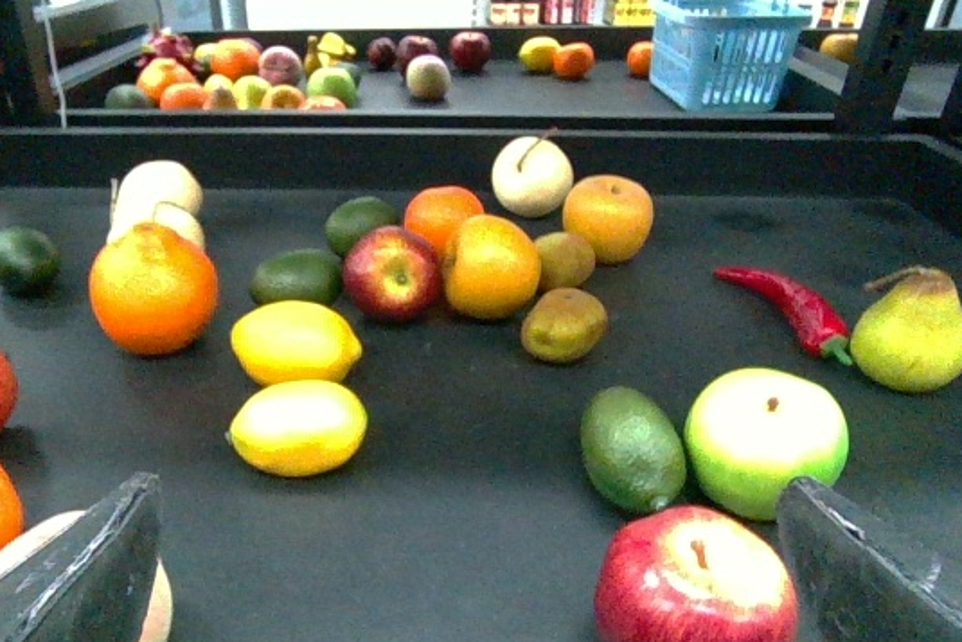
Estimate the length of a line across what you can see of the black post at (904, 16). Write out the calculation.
Actual span: about 6.6 cm
Edges: (867, 4), (925, 23)
Apparent span = sqrt((925 - 867)^2 + (23 - 4)^2) = 61 px
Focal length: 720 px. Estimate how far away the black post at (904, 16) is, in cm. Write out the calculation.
Depth = focal length * actual span / apparent span = 720 * 6.6 / 61 = 77.9 cm
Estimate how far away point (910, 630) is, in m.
0.08
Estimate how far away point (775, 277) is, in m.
0.65
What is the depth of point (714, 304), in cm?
66.0
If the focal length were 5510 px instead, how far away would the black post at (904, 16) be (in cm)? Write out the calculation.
Depth = focal length * actual span / apparent span = 5510 * 6.6 / 61 = 596.2 cm
